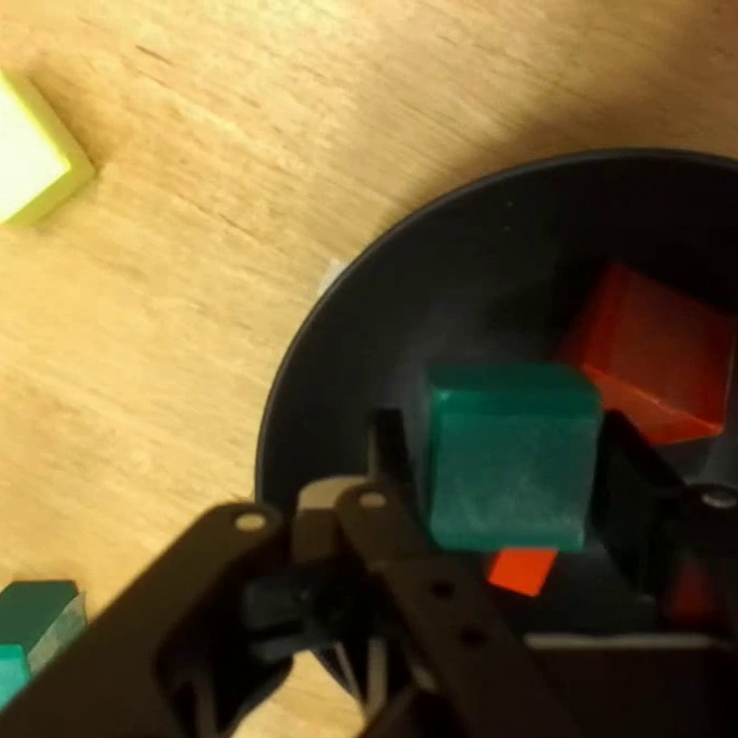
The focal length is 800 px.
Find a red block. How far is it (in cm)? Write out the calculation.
Location: (654, 354)
Edges: (580, 315), (728, 400)
Span in the image = √((728 − 580)² + (400 − 315)²) = 171 px
Real span ≈ 4.4 cm
Depth = focal length × real span / span in the image = 800 × 4.4 / 171 = 20.6 cm
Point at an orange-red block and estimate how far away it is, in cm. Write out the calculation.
Location: (522, 569)
Edges: (490, 559), (548, 575)
Span in the image = √((548 − 490)² + (575 − 559)²) = 60 px
Real span ≈ 1.8 cm
Depth = focal length × real span / span in the image = 800 × 1.8 / 60 = 24.0 cm
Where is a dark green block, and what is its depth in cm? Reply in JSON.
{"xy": [512, 470], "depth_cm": 16.1}
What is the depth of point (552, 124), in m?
0.23
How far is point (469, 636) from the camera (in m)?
0.09
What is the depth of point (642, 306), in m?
0.22
